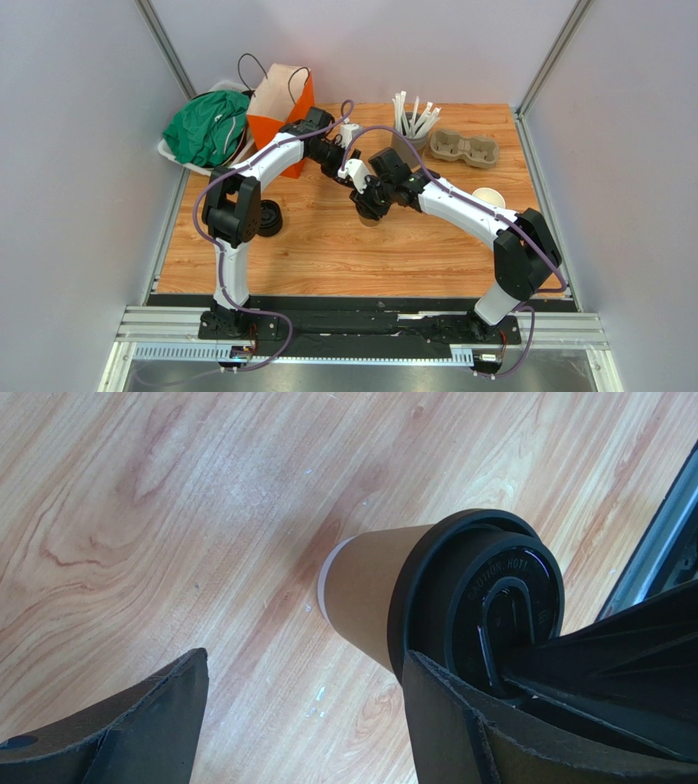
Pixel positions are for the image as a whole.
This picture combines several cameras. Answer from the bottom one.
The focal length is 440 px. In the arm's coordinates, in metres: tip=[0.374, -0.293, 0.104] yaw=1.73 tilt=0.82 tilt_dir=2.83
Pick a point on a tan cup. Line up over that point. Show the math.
Tan cup: pixel (366, 599)
Where the gripper would land: (229, 617)
Gap right in the image ≈ 0.043 m
Gap up in the image ≈ 0.015 m
Image right, in the arm's axes = (cos(yaw), sin(yaw)) = (cos(1.73), sin(1.73)) = (-0.159, 0.987)
Image up, in the arm's axes = (-sin(yaw), cos(yaw)) = (-0.987, -0.159)
Move = gap right · image right + gap up · image up = 0.043 · (-0.159, 0.987) + 0.015 · (-0.987, -0.159) = (-0.022, 0.040) m
New position = tip + move = (0.374, -0.293) + (-0.022, 0.040) = (0.352, -0.253) m
Length of the move = √((-0.022)² + 0.040²) = 0.046 m
Lined up already (within 0.02 m)? 0.046 ≥ 0.02, so no
